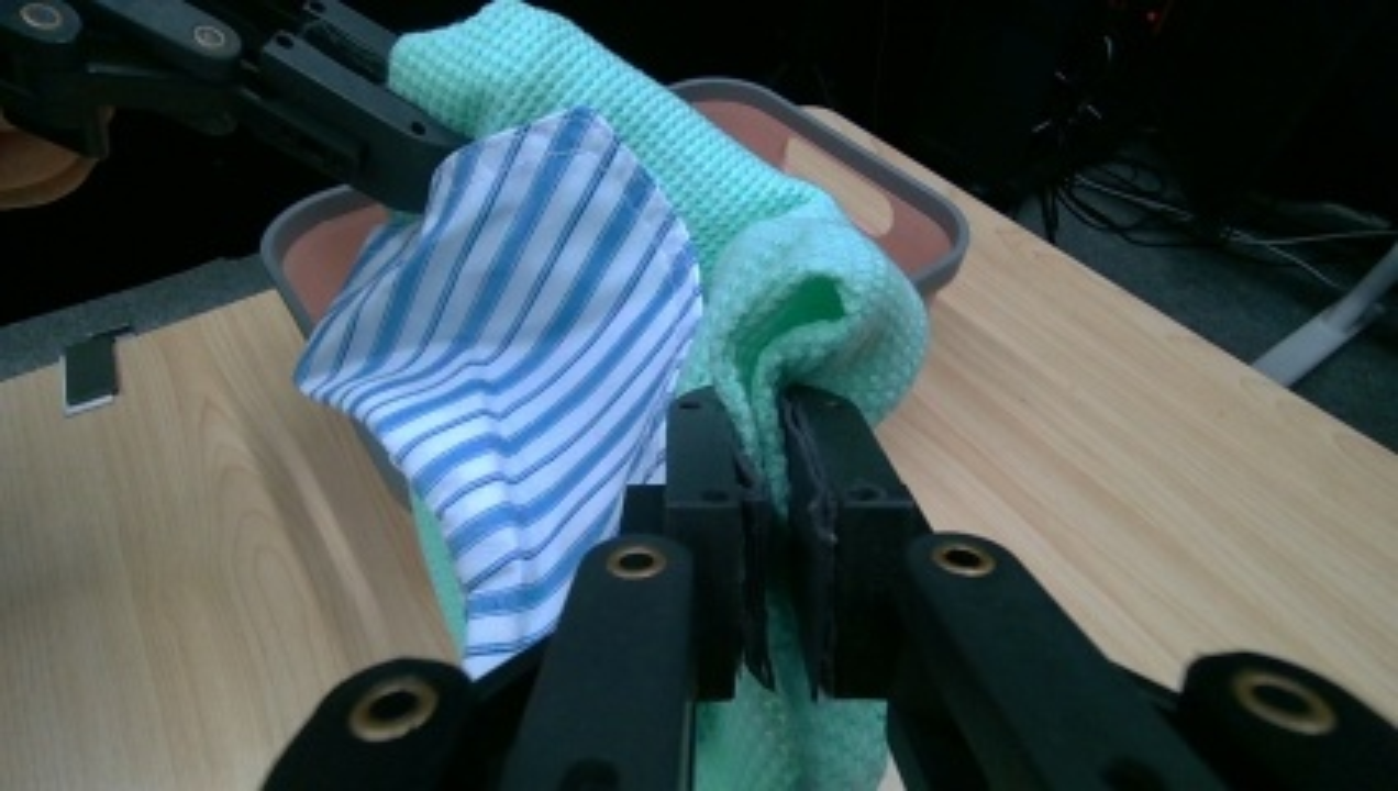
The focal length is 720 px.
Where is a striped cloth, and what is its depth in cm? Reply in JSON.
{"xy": [496, 347], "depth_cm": 14.2}
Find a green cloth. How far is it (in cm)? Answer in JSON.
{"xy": [812, 304], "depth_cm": 9.8}
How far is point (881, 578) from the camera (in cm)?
7.3
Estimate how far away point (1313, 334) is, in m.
1.402
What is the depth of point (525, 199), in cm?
13.1
